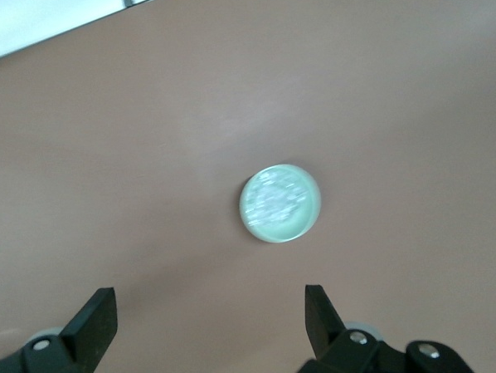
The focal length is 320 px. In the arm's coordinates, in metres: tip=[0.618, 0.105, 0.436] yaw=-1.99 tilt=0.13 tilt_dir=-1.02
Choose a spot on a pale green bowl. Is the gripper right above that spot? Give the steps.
Pale green bowl: pixel (301, 219)
Spot straight below the gripper: (207, 205)
Gap right in the image ≈ 0.172 m
Gap up in the image ≈ -0.026 m
Image right, in the arm's axes = (cos(yaw), sin(yaw)) = (cos(-1.99), sin(-1.99)) = (-0.407, -0.913)
Image up, in the arm's axes = (-sin(yaw), cos(yaw)) = (0.913, -0.407)
Move = gap right · image right + gap up · image up = 0.172 · (-0.407, -0.913) + (-0.026) · (0.913, -0.407) = (-0.094, -0.146) m
New position = tip + move = (0.618, 0.105) + (-0.094, -0.146) = (0.524, -0.041) m
Distance to move = √((-0.094)² + (-0.146)²) = 0.174 m
Lined up (within 0.02 m)? 0.174 ≥ 0.02, so no
